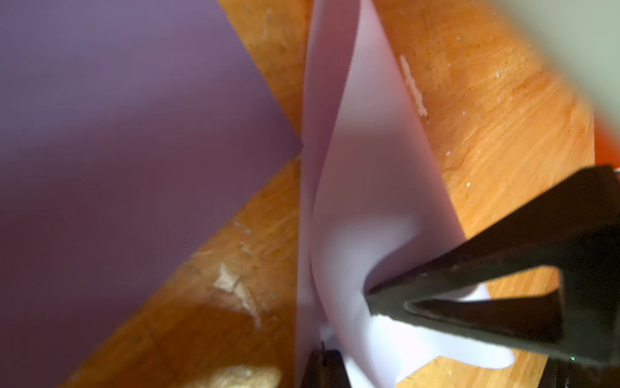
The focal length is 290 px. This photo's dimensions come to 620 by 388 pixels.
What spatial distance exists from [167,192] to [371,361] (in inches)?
3.64

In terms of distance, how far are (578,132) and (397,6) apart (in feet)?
1.11

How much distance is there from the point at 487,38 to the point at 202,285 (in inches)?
7.51

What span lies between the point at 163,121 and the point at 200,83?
0.01m

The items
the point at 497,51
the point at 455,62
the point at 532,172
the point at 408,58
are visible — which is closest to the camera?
the point at 408,58

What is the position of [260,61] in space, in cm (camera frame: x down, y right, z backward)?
(-3.3, -1.3, -7.9)

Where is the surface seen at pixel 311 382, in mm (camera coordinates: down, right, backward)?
(48, 1, -77)

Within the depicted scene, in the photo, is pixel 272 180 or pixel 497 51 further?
pixel 497 51

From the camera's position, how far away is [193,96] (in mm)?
69

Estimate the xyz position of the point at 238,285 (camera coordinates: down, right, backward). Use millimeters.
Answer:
(23, -19, -78)

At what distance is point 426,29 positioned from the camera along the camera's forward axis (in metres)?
0.13

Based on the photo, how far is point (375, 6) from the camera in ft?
0.34

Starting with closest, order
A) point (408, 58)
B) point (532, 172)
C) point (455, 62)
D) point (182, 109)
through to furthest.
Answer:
point (182, 109) < point (408, 58) < point (455, 62) < point (532, 172)

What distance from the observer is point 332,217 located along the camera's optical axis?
0.10m

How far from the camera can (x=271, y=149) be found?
8.2 centimetres

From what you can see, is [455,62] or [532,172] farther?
[532,172]

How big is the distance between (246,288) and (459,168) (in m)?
0.13

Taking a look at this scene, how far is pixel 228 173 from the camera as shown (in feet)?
0.25

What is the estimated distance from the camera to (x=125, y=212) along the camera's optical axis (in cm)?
6.2

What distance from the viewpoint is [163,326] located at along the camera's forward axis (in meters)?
0.07

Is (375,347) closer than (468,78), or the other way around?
(375,347)

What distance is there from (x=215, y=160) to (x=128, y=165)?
1.8 centimetres

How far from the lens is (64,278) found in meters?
0.06
